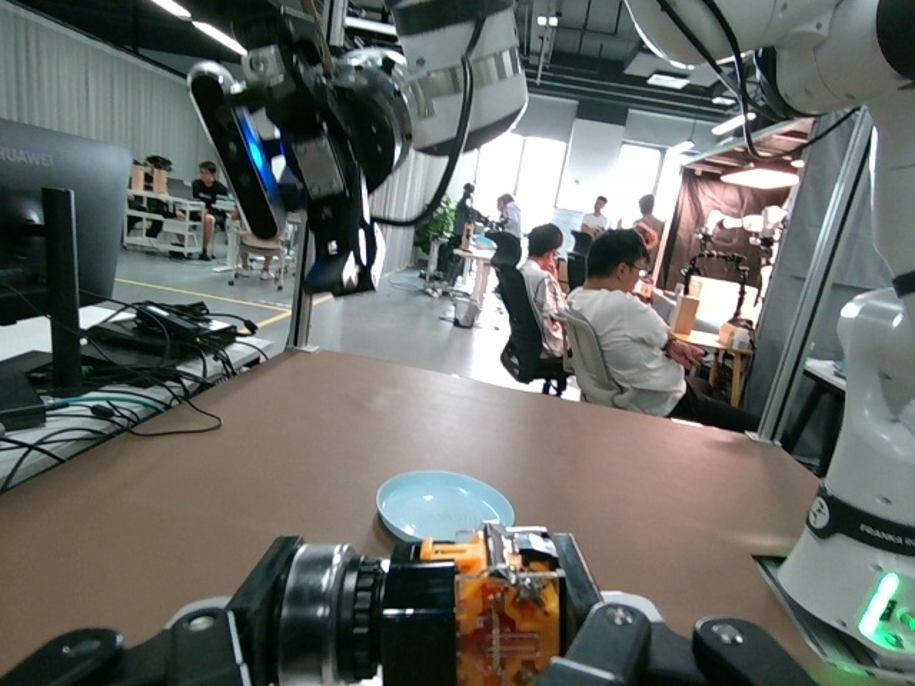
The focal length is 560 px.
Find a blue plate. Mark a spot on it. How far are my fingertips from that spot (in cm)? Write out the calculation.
Where the fingertips would meet: pixel (427, 558), depth ≈ 16.4 cm
Blue plate: pixel (436, 506), depth ≈ 76.7 cm
Forward = object depth - fingertip depth = 76.7 - 16.4 = 60.3 cm
Right of the fingertips ≈ -2.5 cm
Down from the fingertips ≈ 15.6 cm
Straight-line distance = √(forward² + right² + down²) = √(60.3² + (-2.5)² + 15.6²) = 62.3 cm
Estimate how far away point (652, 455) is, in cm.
113.4
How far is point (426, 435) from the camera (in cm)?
103.0
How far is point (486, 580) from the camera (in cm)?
12.9
